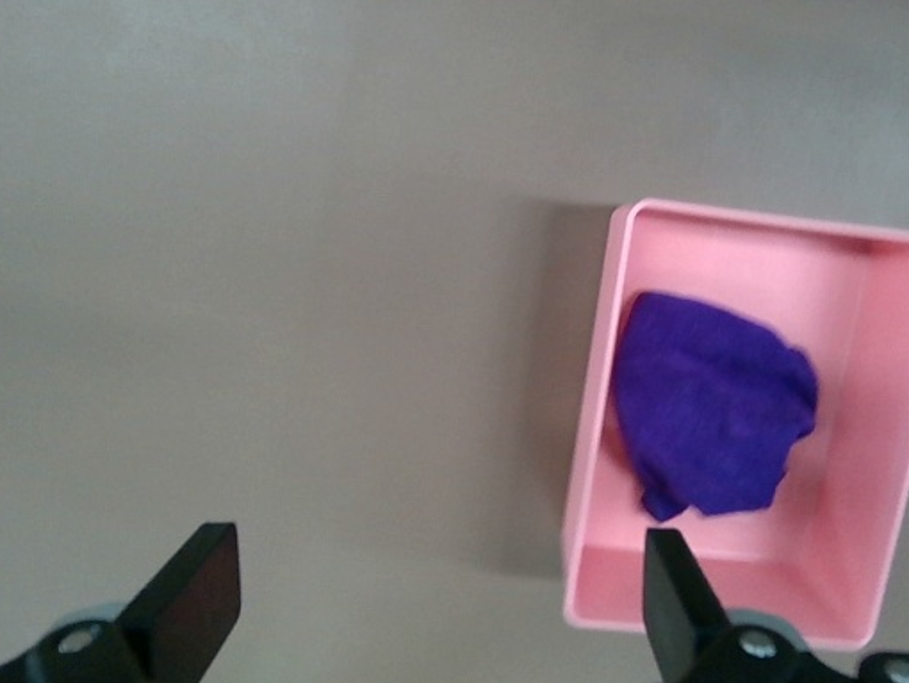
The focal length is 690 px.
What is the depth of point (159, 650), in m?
0.114
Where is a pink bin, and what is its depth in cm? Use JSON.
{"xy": [865, 296], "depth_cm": 57.9}
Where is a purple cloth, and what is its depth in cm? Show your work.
Position in the image: (717, 400)
Endpoints: (715, 307), (715, 514)
Span in pixels = 514 - 307 = 207 px
True span ≈ 16.8 cm
Distance = focal length · true span / span in pixels = 690 · 16.8 / 207 = 56.0 cm
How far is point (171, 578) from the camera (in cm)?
12.4
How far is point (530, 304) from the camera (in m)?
0.573
